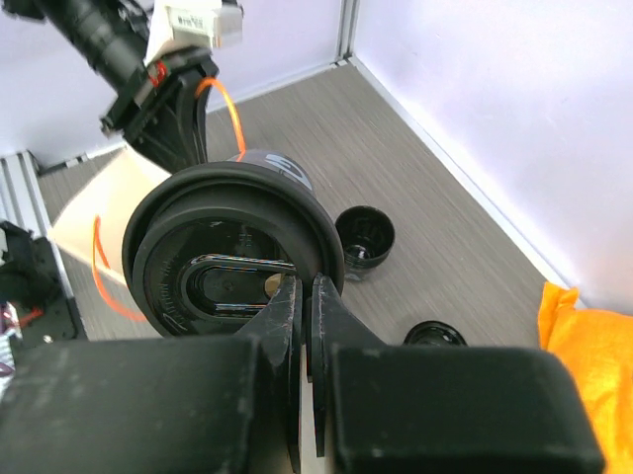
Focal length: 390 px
The spot at (615, 372) — depth? Round it. Spell it out. forty-seven centimetres
The spot at (384, 312) and the spot at (405, 59): distance? Round it. Spell it out. fifty-three centimetres
Is the spot at (214, 260) located more distant from the camera compared to the spot at (286, 81)? Reply YES or NO. NO
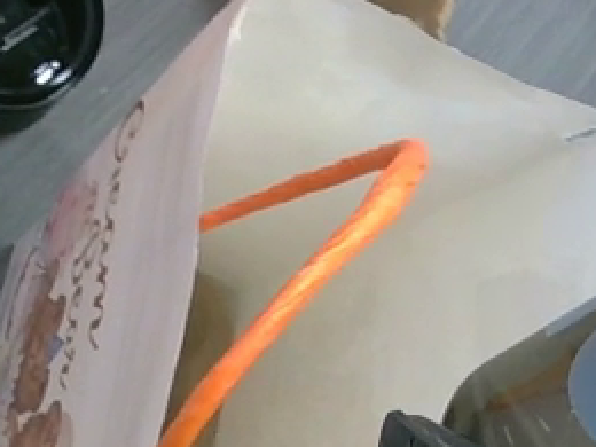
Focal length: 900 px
The spot at (434, 95) — depth? Round it. Spell it out. twenty-six centimetres
The spot at (551, 152) and the spot at (434, 95): distance? Round it. Spell it out. four centimetres
Is the spot at (83, 214) located more distant from the camera compared to the spot at (40, 28)? Reply YES or NO. NO
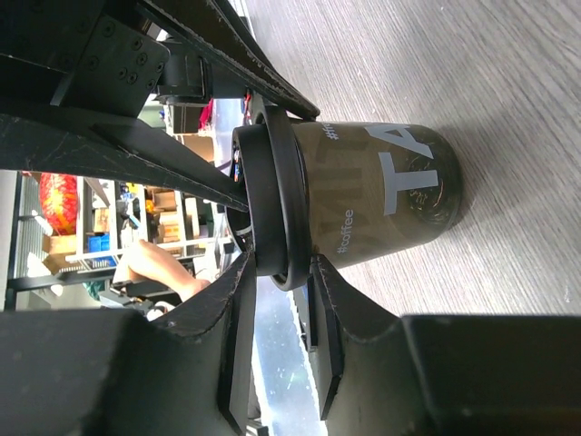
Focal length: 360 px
The spot at (230, 355) — depth? Round it. Spell it out. eight centimetres
The spot at (13, 103) and the spot at (402, 202): distance? Round it. Spell it out. fifteen centimetres
Is the spot at (402, 202) located more distant from the camera compared to the spot at (13, 103)? Reply YES or NO. YES
